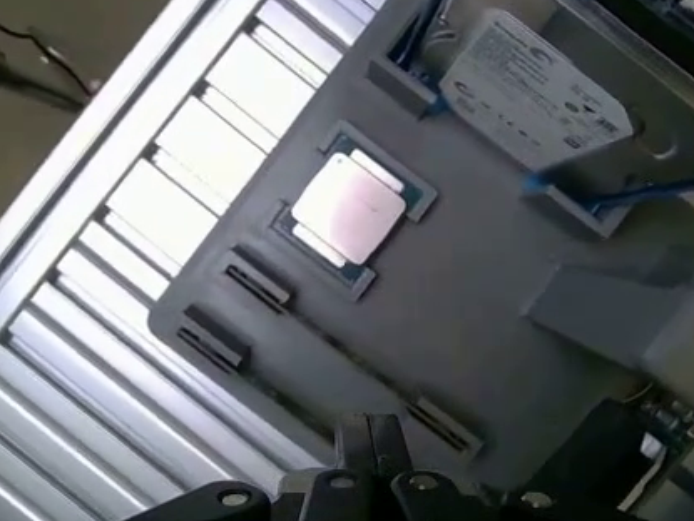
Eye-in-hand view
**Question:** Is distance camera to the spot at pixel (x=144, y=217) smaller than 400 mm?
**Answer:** yes

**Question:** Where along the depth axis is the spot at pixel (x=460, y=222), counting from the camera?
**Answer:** The spot at pixel (x=460, y=222) sits about 317 mm away.

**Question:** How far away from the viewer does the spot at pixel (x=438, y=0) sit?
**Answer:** 222 mm or so.

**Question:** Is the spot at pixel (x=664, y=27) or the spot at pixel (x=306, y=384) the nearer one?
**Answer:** That would be the spot at pixel (x=664, y=27).

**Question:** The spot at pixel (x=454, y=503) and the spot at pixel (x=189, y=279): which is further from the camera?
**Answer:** The spot at pixel (x=189, y=279) is deeper.

